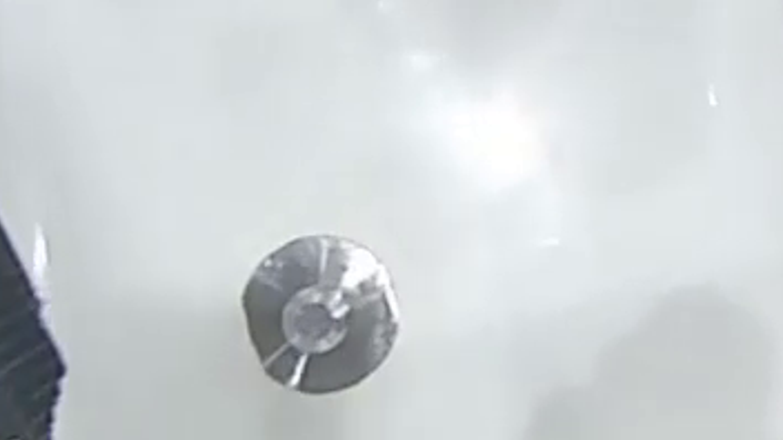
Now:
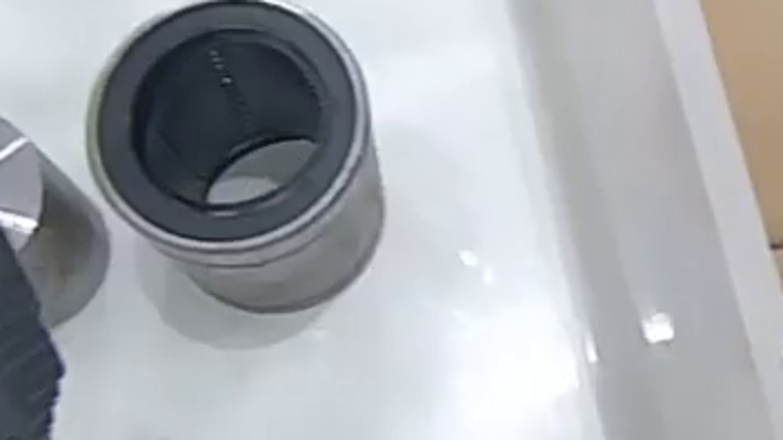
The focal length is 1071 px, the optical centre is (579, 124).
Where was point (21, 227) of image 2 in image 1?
out of view
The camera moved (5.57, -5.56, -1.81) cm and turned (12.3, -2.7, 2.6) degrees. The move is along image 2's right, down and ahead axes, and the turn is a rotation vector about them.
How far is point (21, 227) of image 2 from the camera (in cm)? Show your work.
Match in image 1: out of view, so can't triangulate
Depth by eye ≈ 20.6 cm
